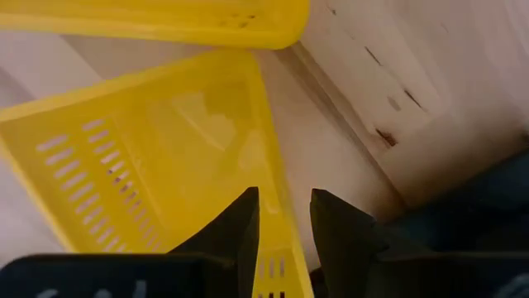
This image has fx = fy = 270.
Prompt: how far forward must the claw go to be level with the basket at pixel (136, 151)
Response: Approximately 0.055 metres

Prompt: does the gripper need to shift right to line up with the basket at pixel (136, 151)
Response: No

